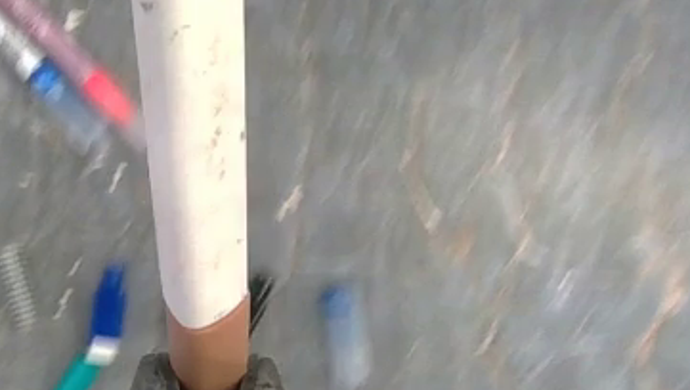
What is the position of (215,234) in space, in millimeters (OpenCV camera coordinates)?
(-17, 5, 107)

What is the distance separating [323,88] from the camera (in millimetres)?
370

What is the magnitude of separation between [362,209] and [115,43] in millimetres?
133

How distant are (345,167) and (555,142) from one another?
0.090 m

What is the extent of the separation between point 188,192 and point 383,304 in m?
0.264

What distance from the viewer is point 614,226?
1.210 feet

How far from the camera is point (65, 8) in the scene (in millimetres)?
369

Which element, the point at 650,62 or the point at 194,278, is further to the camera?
the point at 650,62

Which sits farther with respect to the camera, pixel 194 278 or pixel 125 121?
pixel 125 121

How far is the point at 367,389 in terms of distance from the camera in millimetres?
356

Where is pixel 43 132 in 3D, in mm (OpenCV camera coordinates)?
(-136, -28, 362)

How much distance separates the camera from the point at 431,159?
36.9cm

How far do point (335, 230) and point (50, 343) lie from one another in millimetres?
136

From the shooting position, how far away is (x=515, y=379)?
0.359 meters

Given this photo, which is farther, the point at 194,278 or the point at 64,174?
the point at 64,174

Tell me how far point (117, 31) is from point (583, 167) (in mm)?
212

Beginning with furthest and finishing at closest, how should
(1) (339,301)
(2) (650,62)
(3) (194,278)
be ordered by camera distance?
(2) (650,62) > (1) (339,301) > (3) (194,278)

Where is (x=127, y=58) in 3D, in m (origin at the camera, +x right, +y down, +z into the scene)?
(-0.098, -0.061, 0.367)

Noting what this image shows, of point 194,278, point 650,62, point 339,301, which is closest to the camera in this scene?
point 194,278

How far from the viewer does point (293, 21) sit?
1.222 ft

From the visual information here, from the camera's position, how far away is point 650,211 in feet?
1.215

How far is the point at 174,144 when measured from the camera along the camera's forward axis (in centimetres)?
9.9

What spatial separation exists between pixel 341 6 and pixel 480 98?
0.073 meters
